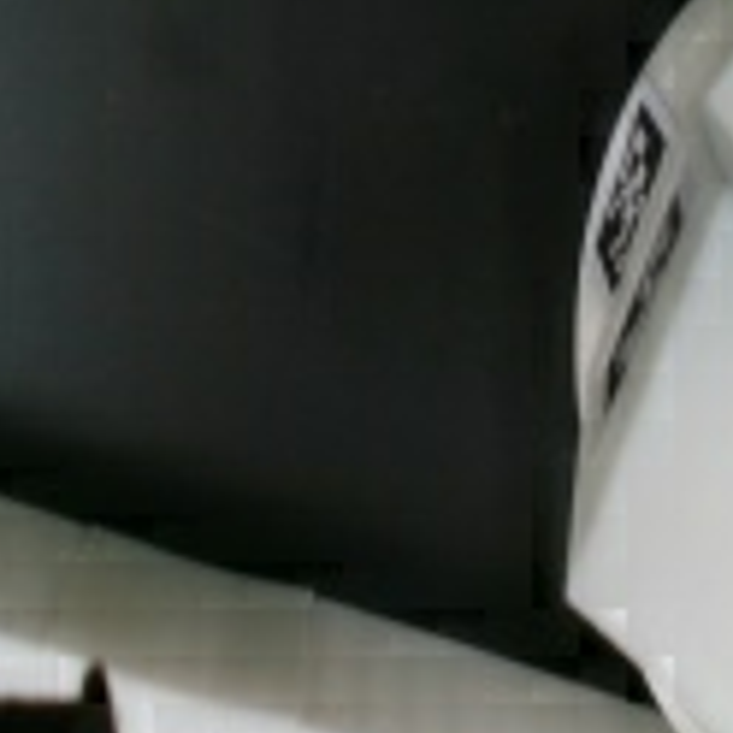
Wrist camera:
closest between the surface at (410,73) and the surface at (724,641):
The surface at (724,641).
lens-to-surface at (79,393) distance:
216 millimetres.
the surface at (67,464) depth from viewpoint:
220 millimetres.
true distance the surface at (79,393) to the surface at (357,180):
68 millimetres.
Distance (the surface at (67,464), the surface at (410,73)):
93 millimetres.
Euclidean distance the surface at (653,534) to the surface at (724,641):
13 millimetres.
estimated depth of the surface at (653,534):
116 millimetres.
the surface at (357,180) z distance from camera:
202 millimetres.
